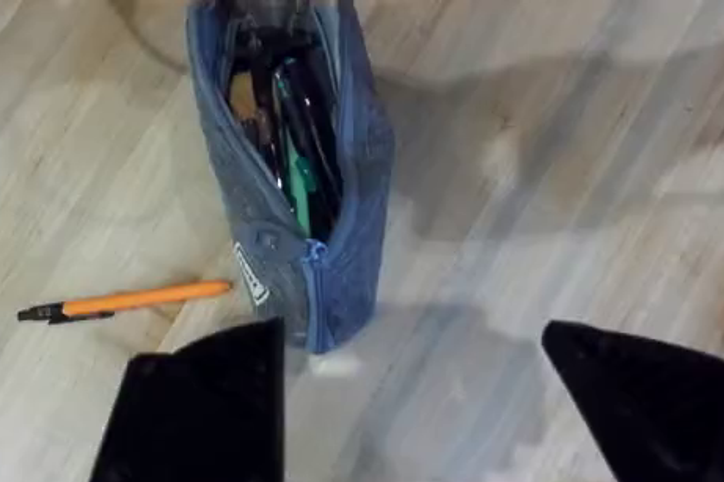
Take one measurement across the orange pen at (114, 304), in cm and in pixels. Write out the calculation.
Actual span ≈ 14.4 cm
Edges: (19, 319), (229, 287)
Span in pixels = √((229 − 19)² + (319 − 287)²) = 212 px
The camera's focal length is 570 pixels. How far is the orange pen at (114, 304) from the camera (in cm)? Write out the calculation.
Depth = focal length × actual span / span in pixels = 570 × 14.4 / 212 = 38.7 cm
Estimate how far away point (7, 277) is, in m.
0.399
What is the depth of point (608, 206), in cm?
37.6
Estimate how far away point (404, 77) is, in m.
0.396
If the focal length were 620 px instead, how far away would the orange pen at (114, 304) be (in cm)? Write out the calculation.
Depth = focal length × actual span / span in pixels = 620 × 14.4 / 212 = 42.1 cm
